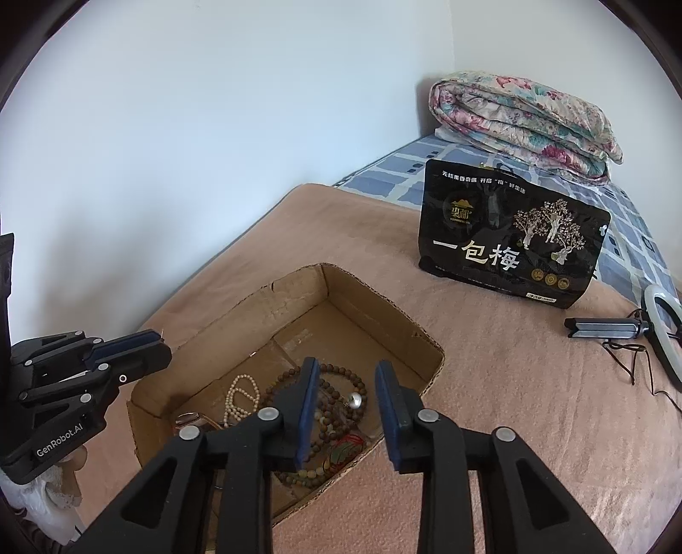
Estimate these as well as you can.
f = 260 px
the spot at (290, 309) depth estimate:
11.2 in
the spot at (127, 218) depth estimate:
10.2 in
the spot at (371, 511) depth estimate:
6.4 in
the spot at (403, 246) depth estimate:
14.7 in
